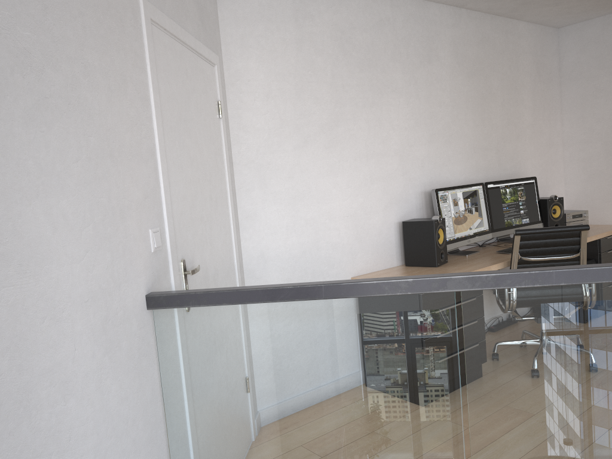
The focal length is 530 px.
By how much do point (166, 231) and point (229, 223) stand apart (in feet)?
2.91

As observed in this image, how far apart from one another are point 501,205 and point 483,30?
58.6 inches

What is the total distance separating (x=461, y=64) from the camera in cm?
429

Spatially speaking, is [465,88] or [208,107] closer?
[208,107]

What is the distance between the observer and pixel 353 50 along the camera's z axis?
356 cm

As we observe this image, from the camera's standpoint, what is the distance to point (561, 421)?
1654 millimetres

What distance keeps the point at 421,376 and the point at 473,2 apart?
11.4 ft

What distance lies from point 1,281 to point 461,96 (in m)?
3.91

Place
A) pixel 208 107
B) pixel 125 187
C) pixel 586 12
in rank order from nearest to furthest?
pixel 125 187, pixel 208 107, pixel 586 12

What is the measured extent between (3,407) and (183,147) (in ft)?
4.42

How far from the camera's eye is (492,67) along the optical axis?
457cm

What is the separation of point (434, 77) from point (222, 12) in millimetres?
1844

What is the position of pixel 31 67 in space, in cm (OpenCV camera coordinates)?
(-64, -38, 124)

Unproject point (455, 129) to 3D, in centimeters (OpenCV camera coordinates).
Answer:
(120, -80, 426)

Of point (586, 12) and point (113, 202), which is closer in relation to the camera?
point (113, 202)

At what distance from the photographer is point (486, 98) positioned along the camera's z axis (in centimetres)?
452

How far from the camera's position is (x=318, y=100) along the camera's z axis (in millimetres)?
3388

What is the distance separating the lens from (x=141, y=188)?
1.78m

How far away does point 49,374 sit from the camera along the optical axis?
1221mm

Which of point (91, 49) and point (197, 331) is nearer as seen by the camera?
point (91, 49)

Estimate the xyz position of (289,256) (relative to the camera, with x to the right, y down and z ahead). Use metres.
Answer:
(-0.10, 0.16, 3.27)

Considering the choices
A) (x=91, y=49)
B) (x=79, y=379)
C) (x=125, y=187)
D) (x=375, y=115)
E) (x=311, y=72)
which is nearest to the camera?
(x=79, y=379)

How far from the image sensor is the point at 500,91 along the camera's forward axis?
15.3 feet
